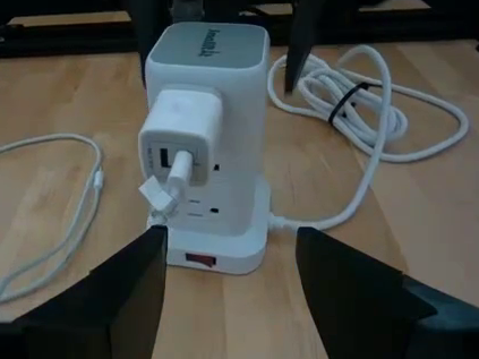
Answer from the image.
Going from the top of the image toward the bottom, which do you get to later: the white socket tower @ (210, 107) or the USB plug @ (174, 174)? -> the USB plug
In pixel coordinates with the origin at the top-left and y increasing downward, which has the smaller y value: the USB plug @ (174, 174) or the white socket tower @ (210, 107)? -> the white socket tower
